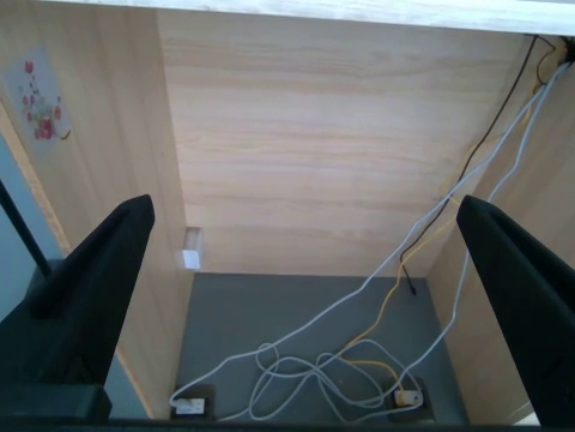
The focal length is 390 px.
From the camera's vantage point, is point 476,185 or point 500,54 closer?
point 500,54

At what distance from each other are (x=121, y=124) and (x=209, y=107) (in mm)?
296

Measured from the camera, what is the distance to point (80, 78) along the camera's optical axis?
0.427 m

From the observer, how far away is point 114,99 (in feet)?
1.714

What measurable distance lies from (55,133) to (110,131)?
0.466 feet

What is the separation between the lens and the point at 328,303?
3.805ft

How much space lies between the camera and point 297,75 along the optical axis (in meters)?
0.787

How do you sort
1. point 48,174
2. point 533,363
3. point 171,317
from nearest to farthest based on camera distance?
1. point 533,363
2. point 48,174
3. point 171,317

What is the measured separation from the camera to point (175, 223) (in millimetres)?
910

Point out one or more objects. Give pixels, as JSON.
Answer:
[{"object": "floor cables", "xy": [318, 371]}]

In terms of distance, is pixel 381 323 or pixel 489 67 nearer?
pixel 489 67

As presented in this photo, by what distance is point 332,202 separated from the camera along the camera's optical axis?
3.342 ft

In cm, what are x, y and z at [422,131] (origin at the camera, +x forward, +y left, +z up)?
(88.8, -29.0, 18.0)

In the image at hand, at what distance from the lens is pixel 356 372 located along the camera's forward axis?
1.045 metres

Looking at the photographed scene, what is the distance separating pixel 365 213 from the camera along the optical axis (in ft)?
3.439

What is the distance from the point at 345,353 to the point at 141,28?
2.857 ft

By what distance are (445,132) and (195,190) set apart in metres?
0.576

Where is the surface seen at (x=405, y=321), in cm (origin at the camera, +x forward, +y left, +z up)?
(114.5, -33.1, -29.5)
